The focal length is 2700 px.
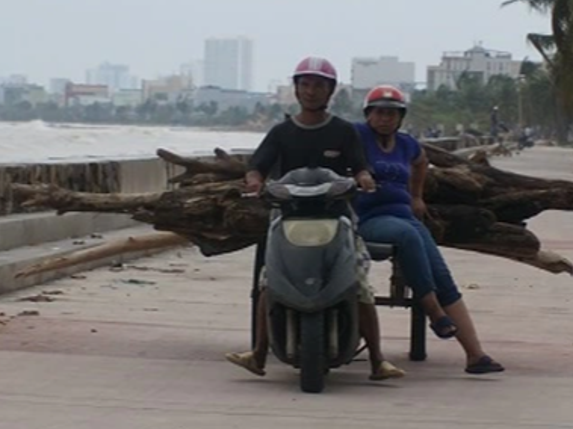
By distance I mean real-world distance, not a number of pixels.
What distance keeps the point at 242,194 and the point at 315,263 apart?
214cm

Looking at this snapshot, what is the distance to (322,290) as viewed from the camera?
43.8 feet

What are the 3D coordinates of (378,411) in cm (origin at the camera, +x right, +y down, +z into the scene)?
(44, 93, 1277)

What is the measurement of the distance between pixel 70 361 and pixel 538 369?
2.65 meters

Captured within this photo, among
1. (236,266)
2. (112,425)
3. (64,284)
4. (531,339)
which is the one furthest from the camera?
(236,266)

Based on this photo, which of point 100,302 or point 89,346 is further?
point 100,302

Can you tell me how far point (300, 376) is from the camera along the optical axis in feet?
46.0

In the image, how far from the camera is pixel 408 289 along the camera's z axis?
1649 cm

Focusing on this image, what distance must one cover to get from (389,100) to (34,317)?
163 inches

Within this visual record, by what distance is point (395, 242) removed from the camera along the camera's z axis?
1456 cm

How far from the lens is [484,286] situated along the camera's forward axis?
23.2 meters

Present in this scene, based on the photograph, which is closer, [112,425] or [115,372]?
[112,425]

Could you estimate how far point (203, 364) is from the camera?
49.6 ft

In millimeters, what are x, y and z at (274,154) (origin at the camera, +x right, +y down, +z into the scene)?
(-64, -318, 14365)

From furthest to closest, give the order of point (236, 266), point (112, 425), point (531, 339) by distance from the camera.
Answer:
point (236, 266)
point (531, 339)
point (112, 425)

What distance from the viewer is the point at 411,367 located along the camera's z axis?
1531cm

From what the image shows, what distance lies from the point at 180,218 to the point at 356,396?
3.01 metres

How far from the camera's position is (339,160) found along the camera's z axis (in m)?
14.3

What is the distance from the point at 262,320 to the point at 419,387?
89cm

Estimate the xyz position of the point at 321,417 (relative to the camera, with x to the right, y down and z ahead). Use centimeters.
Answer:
(16, 93, 1242)

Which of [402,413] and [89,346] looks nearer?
[402,413]

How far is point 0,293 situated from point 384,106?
19.0 feet

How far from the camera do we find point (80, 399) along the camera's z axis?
12979 millimetres
